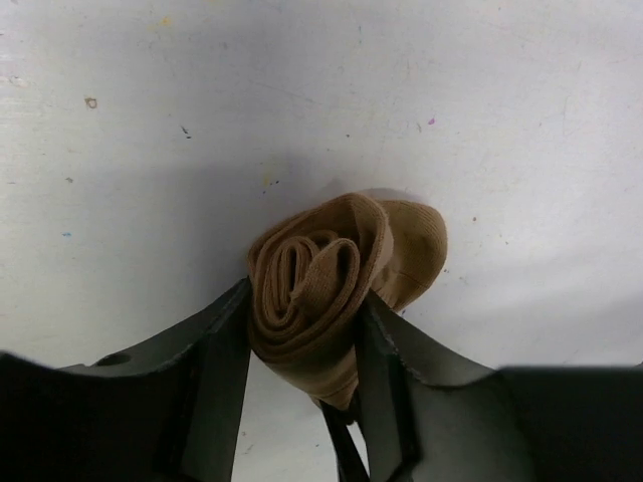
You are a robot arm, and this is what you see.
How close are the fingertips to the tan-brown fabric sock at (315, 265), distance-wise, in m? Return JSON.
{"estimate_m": 0.028}
